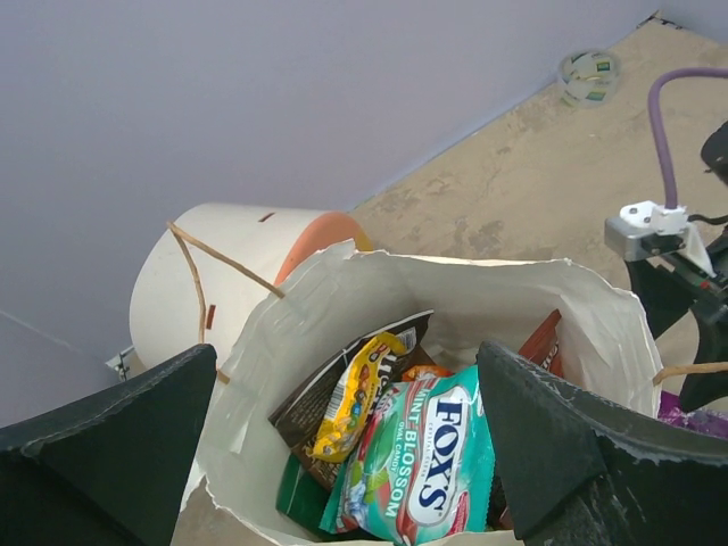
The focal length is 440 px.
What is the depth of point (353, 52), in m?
0.59
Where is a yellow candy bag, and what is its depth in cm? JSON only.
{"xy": [360, 387], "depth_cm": 36.8}
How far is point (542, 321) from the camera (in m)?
0.35
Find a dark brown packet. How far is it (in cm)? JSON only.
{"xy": [297, 420], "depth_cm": 35.3}
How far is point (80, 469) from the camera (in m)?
0.08
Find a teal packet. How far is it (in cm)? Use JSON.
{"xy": [413, 484], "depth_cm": 30.8}
